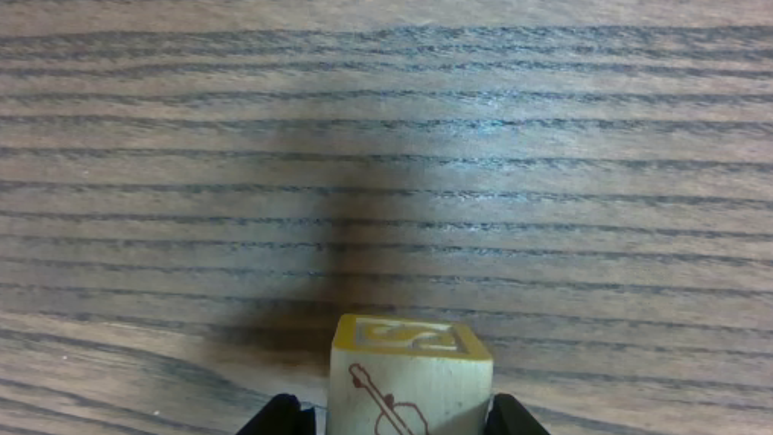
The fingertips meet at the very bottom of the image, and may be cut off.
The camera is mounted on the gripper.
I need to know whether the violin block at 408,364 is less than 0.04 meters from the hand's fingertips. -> Yes.
